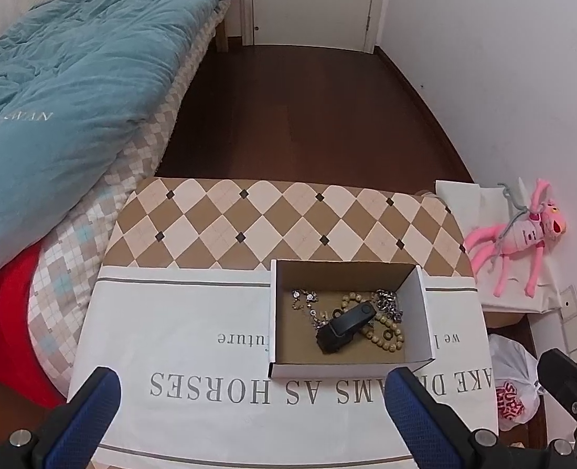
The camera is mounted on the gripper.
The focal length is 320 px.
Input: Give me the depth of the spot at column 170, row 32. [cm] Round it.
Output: 67 centimetres
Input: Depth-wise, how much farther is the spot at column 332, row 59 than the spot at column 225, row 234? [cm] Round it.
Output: 146 centimetres
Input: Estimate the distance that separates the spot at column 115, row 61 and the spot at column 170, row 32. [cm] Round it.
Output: 25 centimetres
